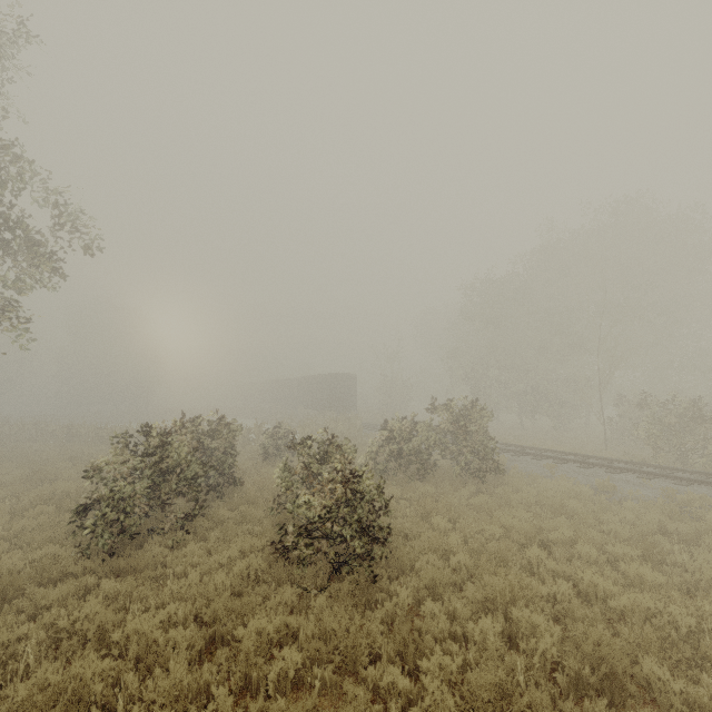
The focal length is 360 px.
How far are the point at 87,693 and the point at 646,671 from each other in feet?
22.6

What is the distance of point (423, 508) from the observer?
1040cm

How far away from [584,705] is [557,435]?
1003 inches

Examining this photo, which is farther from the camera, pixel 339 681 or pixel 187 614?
pixel 187 614

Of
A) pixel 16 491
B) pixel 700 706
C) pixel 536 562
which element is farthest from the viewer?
pixel 16 491

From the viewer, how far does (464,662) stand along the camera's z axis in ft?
16.3

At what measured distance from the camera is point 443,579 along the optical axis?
21.8ft

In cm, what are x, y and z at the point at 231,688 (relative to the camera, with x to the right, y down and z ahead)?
(-153, 409, 438)

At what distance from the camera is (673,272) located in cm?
2733

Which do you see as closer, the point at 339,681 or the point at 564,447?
the point at 339,681

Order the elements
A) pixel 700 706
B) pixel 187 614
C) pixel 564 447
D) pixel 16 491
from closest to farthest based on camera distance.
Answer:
pixel 700 706 → pixel 187 614 → pixel 16 491 → pixel 564 447

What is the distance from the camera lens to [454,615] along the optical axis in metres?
5.98

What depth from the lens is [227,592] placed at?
249 inches

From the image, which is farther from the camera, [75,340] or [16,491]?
[75,340]

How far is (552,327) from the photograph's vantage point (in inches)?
1051

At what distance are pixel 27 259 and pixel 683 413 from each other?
79.9 feet

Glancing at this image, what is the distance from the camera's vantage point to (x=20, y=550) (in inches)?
328

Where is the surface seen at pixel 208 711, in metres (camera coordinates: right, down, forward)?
(-1.67, 4.02, 4.02)

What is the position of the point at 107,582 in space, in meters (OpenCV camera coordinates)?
(-4.68, 4.27, 6.71)
